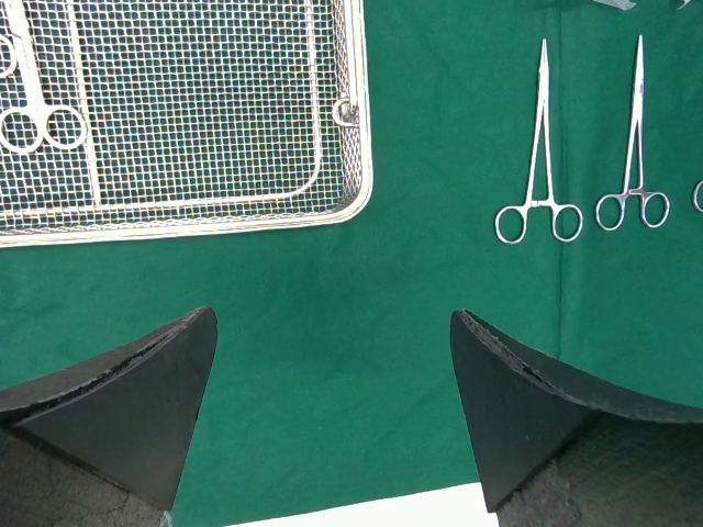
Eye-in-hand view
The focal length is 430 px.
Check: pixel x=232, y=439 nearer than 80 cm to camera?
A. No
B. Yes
B
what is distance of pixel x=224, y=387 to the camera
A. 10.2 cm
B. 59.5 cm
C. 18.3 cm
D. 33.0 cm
D
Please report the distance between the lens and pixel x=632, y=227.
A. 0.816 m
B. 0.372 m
B
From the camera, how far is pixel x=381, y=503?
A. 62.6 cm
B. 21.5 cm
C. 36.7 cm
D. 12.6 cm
C
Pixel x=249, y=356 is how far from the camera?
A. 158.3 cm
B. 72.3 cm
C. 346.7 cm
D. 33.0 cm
D
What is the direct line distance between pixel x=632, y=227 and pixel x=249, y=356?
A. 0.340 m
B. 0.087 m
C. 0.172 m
A
